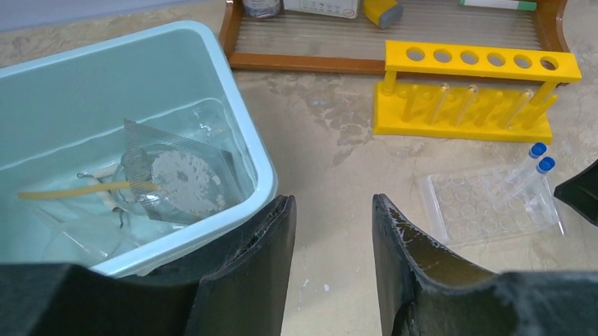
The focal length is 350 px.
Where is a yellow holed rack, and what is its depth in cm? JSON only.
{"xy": [492, 122], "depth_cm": 46.2}
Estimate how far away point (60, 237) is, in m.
0.364
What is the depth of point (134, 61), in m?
0.335
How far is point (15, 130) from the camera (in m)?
0.337
